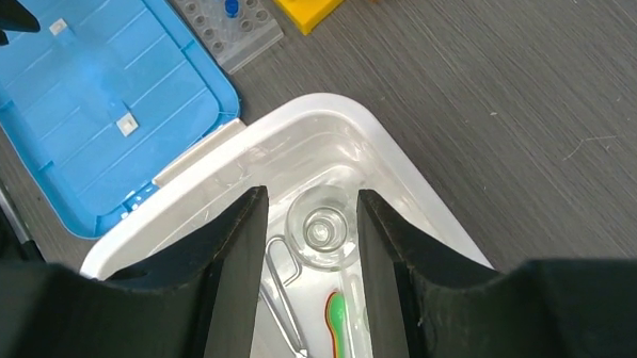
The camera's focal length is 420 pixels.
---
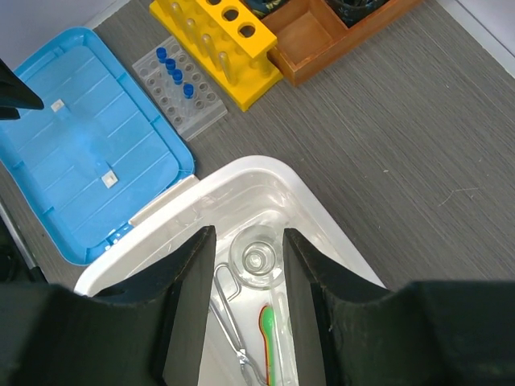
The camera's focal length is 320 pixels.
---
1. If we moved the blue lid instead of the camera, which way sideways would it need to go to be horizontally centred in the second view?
right
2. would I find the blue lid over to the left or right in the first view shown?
left
